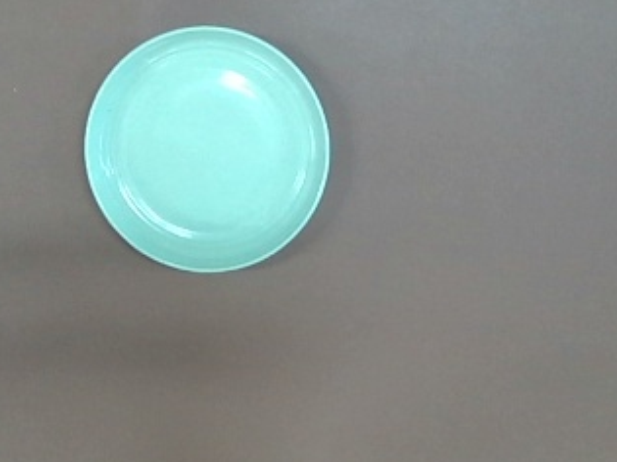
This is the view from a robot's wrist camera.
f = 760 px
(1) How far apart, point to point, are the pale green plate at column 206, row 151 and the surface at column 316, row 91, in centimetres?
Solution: 10.4cm.
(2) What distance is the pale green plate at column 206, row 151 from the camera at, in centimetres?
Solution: 63.1cm.
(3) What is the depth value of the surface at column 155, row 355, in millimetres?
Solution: 663mm.
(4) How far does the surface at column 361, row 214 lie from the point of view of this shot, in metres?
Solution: 0.646m.
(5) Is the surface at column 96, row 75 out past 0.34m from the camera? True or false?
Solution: True.
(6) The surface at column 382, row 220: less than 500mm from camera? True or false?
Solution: False.
